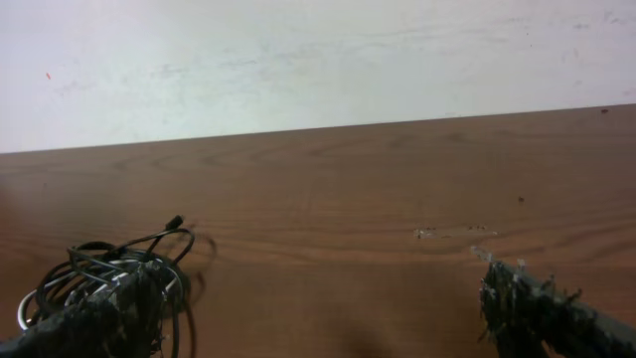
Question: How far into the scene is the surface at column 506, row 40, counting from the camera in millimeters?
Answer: 476mm

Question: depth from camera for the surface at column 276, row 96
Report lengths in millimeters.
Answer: 585mm

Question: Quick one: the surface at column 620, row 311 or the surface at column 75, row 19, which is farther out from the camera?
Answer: the surface at column 75, row 19

